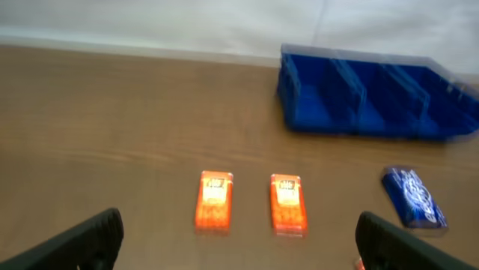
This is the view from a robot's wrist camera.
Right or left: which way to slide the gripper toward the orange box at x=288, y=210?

right

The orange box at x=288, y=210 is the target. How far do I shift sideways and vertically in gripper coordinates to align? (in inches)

2.0 in right, 4.8 in down

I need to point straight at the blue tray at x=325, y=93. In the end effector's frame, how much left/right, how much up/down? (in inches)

5.8 in right, 2.4 in down

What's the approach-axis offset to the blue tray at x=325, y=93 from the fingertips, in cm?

38.8 cm

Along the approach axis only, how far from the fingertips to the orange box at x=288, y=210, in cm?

13.8 cm

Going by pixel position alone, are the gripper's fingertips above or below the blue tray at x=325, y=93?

below

